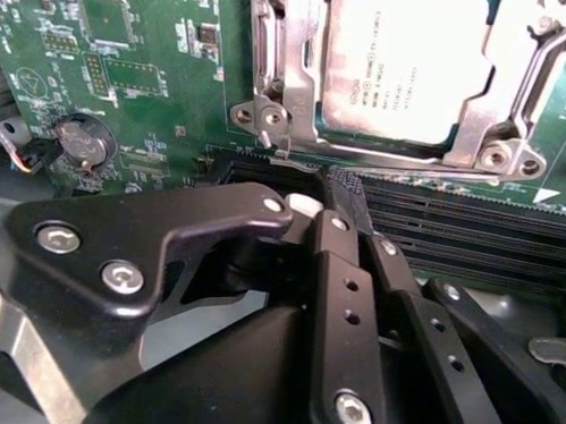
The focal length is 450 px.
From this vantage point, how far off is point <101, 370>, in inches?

Maybe 2.7 in.

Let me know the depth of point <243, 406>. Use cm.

6.6 cm from the camera.

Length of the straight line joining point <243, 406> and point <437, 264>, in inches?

Somewhere around 5.1 in.

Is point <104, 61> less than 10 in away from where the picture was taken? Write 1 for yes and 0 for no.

1

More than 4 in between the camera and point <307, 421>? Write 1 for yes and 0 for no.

0

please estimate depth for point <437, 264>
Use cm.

Its depth is about 17.6 cm.

